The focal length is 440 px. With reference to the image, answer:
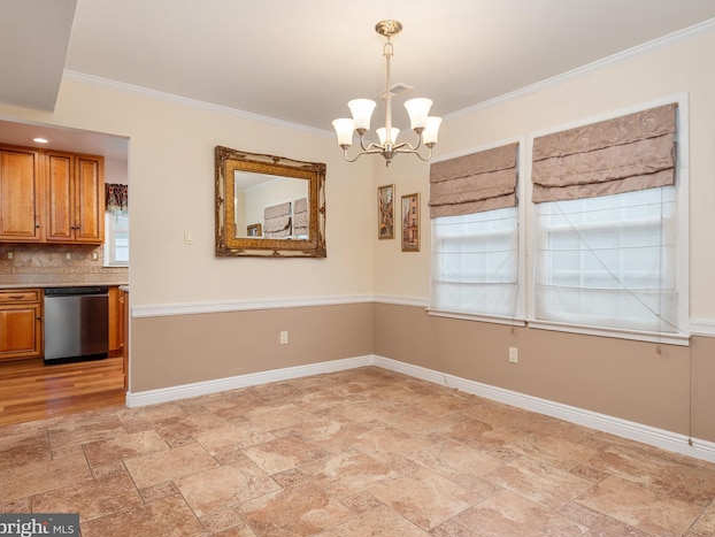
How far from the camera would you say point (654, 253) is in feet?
8.82

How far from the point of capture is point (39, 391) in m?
3.90

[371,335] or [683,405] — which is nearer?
[683,405]

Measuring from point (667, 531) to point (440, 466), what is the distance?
1023 mm

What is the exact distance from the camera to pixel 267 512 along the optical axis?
77.8 inches

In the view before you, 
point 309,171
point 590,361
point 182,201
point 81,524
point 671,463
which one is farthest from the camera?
point 309,171

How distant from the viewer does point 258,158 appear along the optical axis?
401 cm

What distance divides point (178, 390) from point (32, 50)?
255 cm

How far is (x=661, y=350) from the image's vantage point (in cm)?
266

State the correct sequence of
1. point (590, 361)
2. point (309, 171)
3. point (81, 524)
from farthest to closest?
point (309, 171) → point (590, 361) → point (81, 524)

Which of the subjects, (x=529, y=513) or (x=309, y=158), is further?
(x=309, y=158)

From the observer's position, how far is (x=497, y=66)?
9.84ft

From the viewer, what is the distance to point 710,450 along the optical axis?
2471mm

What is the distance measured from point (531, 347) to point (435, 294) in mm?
1050

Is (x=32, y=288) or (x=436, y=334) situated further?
(x=32, y=288)

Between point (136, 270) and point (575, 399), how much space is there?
3403 millimetres

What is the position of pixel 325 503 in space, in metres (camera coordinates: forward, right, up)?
(2.06, -0.15, -1.10)

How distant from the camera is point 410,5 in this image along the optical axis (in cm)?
228

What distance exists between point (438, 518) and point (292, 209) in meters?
3.02

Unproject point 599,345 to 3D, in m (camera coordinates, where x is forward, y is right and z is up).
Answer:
(2.95, 1.62, -0.52)

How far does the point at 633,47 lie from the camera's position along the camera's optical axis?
2729mm

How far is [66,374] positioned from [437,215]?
4083 millimetres

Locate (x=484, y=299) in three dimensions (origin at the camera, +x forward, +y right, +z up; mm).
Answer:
(3702, 1071, -261)
